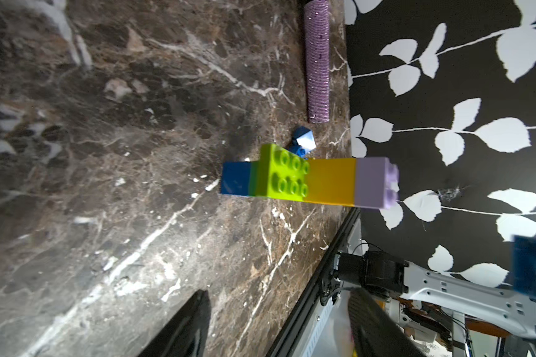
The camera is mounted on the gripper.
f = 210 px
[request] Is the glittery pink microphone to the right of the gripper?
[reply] Yes
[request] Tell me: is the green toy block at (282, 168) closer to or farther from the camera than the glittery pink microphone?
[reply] Closer
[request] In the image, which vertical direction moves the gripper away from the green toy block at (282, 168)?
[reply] Down
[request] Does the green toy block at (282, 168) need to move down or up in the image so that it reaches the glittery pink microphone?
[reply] Up
